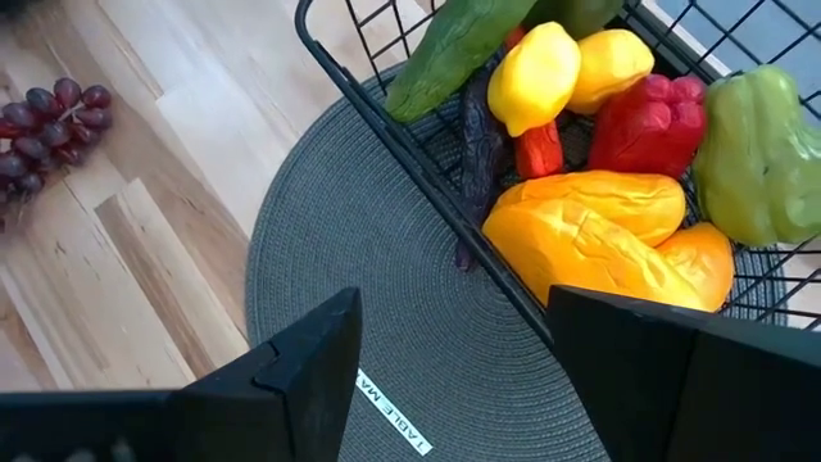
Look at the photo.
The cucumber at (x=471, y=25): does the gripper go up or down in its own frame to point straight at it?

Up.

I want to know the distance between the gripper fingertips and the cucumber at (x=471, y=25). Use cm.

20.1 centimeters.

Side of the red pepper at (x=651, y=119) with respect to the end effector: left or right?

Right.

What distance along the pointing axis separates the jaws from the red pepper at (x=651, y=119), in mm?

149 millimeters.

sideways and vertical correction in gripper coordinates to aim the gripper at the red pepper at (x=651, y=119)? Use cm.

12.2 centimeters to the right, 3.2 centimeters up.

